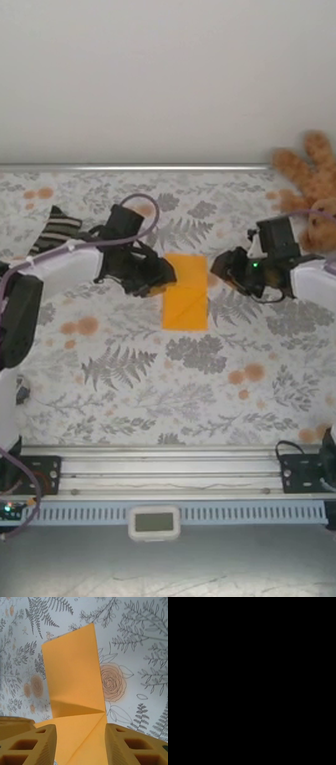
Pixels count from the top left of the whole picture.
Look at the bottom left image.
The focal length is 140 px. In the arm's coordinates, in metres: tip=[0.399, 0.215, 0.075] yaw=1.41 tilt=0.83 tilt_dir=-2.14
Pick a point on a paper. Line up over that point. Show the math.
Paper: at (73, 674)
Spot straight below the gripper: (123, 708)
Error right in the picture ≈ -0.068 m
Error up in the picture ≈ 0.028 m
Picture right, in the arm's axes = (cos(yaw), sin(yaw)) = (cos(1.41), sin(1.41)) = (0.160, 0.987)
Picture up, in the arm's axes = (-sin(yaw), cos(yaw)) = (-0.987, 0.160)
Move = error right × picture right + error up × picture up = -0.068 × (0.160, 0.987) + 0.028 × (-0.987, 0.160) = (-0.039, -0.063) m
Target = tip + move = (0.399, 0.215) + (-0.039, -0.063) = (0.360, 0.152) m
Length of the move = √((-0.039)² + (-0.063)²) = 0.074 m
Lined up to begin with (within 0.02 m)? 0.074 ≥ 0.02, so no
